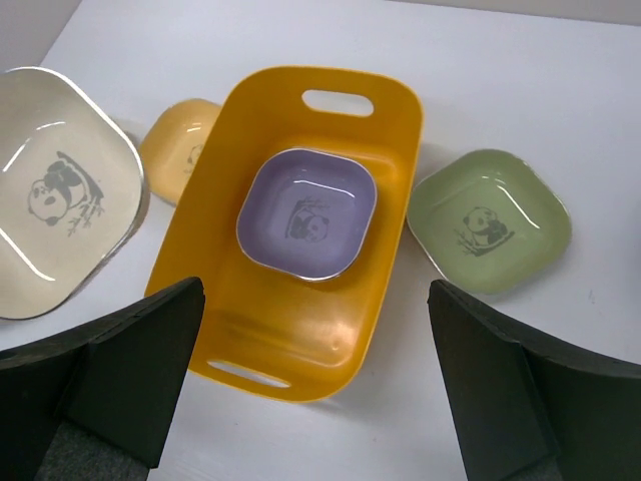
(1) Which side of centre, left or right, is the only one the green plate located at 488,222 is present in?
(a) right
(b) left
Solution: a
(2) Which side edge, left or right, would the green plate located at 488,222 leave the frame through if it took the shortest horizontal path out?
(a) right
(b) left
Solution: a
